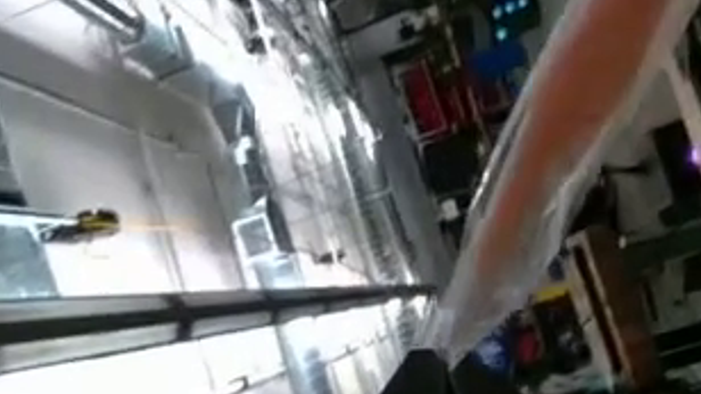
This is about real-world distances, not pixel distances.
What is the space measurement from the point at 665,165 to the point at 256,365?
3.423 m

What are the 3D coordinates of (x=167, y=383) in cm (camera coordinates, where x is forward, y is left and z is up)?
(407.2, 101.4, -103.8)

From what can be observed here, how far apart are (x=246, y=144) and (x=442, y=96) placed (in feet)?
5.377

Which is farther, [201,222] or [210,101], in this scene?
[210,101]

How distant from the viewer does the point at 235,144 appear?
18.386 feet

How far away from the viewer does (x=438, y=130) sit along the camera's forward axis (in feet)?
19.955

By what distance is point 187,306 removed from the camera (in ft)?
10.453

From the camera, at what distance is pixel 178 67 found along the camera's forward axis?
208.16 inches

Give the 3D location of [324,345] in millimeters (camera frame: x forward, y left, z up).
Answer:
(5491, 192, -1112)

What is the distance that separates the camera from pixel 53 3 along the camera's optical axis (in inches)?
171.27

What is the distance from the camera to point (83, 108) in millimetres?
4219

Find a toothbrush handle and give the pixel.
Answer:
(576, 83)

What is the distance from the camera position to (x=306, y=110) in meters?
6.053

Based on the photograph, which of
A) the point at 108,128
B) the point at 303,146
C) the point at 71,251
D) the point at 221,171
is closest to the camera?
the point at 71,251

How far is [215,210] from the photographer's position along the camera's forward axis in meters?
5.203

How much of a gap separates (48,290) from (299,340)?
2.625 meters

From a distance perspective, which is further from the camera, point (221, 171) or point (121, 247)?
point (221, 171)

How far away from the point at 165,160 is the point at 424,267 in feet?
7.606
